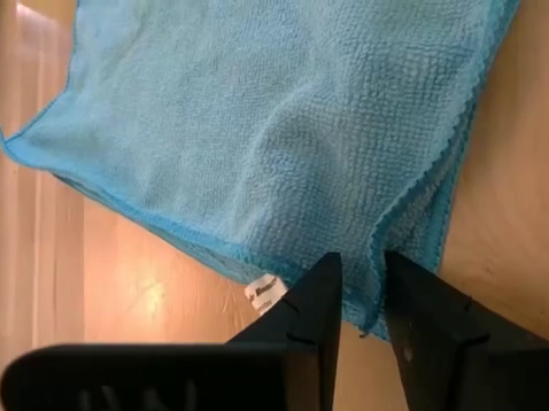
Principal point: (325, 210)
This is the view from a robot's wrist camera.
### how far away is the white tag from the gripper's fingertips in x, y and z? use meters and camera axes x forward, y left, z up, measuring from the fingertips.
(0.018, 0.031, -0.009)

